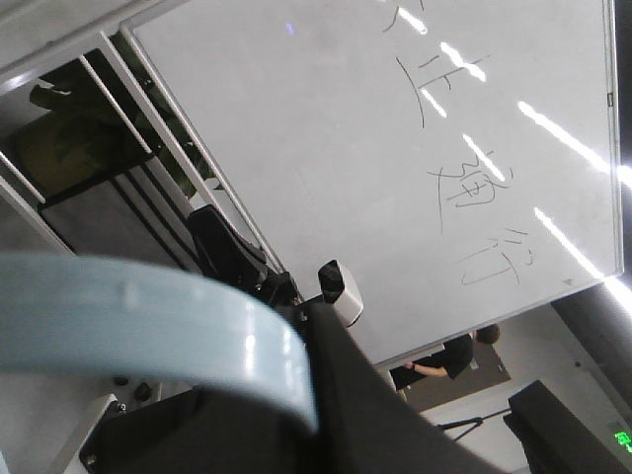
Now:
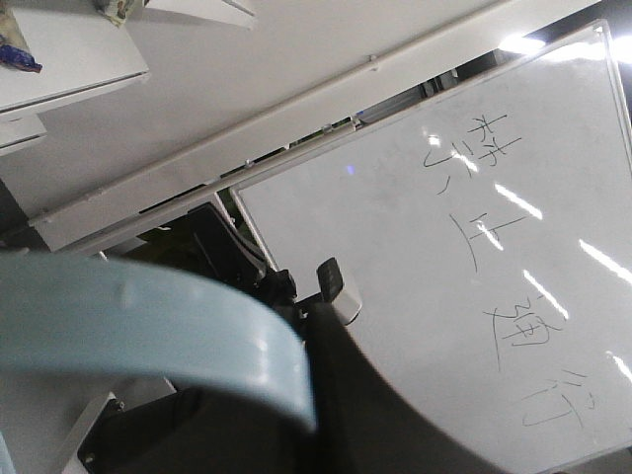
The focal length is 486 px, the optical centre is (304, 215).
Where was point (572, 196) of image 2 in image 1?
[535, 32]
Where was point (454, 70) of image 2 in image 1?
out of view
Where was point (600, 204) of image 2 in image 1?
[565, 43]
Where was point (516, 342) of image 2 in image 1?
[461, 202]
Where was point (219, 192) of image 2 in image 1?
[108, 31]
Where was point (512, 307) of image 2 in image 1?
[458, 166]
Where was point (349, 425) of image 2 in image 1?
on the gripper
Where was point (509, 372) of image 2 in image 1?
[450, 234]
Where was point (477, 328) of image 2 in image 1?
[421, 190]
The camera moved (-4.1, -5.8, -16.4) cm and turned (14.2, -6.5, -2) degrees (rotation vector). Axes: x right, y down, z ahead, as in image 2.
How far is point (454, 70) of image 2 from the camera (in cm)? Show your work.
In image 1: out of view, so can't triangulate
Estimated depth ≈ 137.0 cm
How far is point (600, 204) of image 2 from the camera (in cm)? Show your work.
In image 1: (565, 43)
Lens distortion: small
With the camera's turn undone = (565, 43) rotated by (-14.2, 6.5, 2) degrees = (628, 173)
Shift in y = 173 − 204 = -31 px
Pixels from centre = 173 − 215 = -42 px
Depth = (focal length × move down − pixels from centre × move ahead) / shift = (486 × (-5.8) − (-42) × (-16.4)) / (-31) = (-2818.8 − 688.8) / (-31) = -3507.6 / (-31) = 113.1 cm
